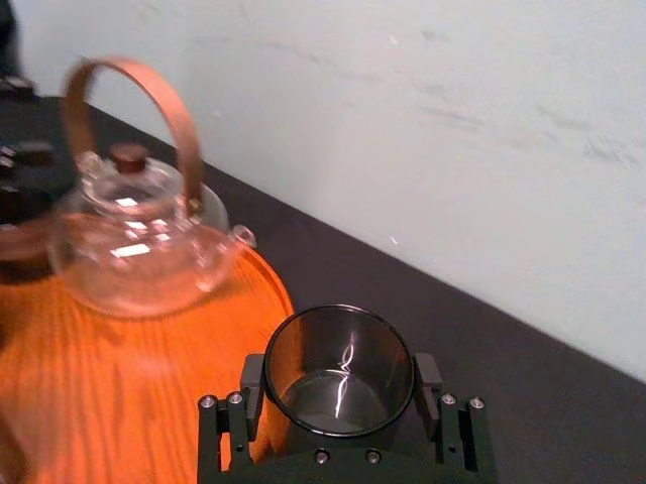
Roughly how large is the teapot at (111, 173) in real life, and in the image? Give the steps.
True size ≈ 18.8 cm
Edge pixels: (67, 89), (183, 308)
Apparent size = √((183 − 67)² + (308 − 89)²) = 248 px
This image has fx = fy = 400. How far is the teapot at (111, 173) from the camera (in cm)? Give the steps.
Distance from the camera = focal length × true size ÷ apparent size = 400 × 18.8 ÷ 248 = 30.3 cm
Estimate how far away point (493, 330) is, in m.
0.370
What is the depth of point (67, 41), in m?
0.705
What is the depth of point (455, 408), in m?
0.151
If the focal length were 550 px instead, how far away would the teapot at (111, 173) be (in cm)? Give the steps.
Distance from the camera = focal length × true size ÷ apparent size = 550 × 18.8 ÷ 248 = 41.7 cm
